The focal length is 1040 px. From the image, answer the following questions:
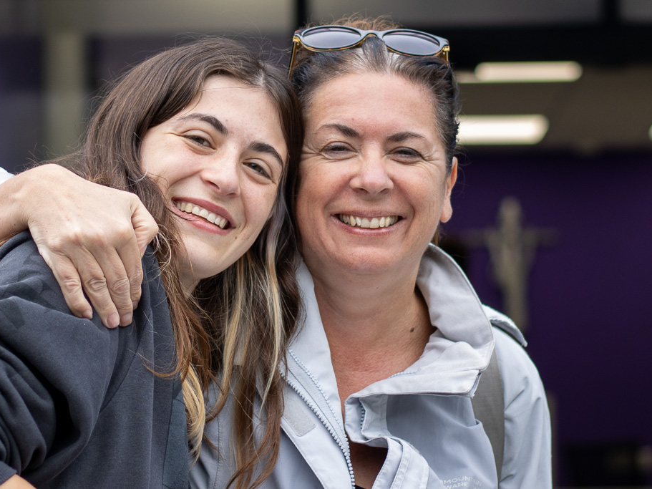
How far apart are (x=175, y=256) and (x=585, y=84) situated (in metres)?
6.22

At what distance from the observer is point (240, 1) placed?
3763mm

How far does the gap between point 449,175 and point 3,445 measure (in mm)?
978

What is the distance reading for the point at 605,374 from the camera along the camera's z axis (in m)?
9.67

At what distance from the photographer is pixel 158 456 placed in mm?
1118

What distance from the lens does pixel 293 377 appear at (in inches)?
59.1

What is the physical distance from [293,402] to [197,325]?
0.25 meters

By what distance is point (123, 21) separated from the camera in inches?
148

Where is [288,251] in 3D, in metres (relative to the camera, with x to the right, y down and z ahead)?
(-0.06, 0.01, 1.63)

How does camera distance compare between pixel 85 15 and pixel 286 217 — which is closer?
pixel 286 217

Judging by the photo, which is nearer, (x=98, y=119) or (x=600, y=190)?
(x=98, y=119)

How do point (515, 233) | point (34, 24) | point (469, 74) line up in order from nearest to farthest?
point (34, 24) → point (469, 74) → point (515, 233)

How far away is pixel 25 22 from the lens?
346 cm

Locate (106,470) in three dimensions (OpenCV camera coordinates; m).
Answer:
(-0.22, 0.23, 1.04)

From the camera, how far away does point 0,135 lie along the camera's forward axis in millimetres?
3060

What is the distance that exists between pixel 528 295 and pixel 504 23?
6.07 m

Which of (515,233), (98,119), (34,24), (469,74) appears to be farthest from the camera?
(515,233)

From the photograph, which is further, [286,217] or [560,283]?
[560,283]

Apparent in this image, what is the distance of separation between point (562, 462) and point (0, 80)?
22.4 feet

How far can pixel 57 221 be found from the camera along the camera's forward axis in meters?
1.08

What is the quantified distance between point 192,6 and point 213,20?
9 centimetres

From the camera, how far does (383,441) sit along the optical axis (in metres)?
1.49

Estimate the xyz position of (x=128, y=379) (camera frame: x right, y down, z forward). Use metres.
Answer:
(-0.21, 0.14, 1.08)
